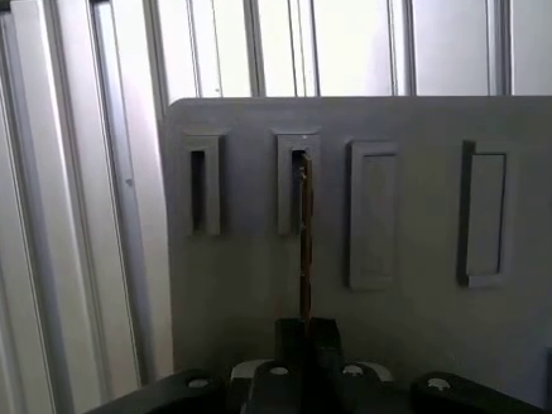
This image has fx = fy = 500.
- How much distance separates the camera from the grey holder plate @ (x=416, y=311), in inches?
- Roughly 8.2 inches from the viewpoint.
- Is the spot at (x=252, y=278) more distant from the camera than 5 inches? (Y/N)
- Y.
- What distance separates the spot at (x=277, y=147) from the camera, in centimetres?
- I'd estimate 18.7 centimetres.
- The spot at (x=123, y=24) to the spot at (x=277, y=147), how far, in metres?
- approx 0.079 metres
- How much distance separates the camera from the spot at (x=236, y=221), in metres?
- 0.199 metres.
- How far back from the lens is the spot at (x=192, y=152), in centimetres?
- 17.8 centimetres or so.
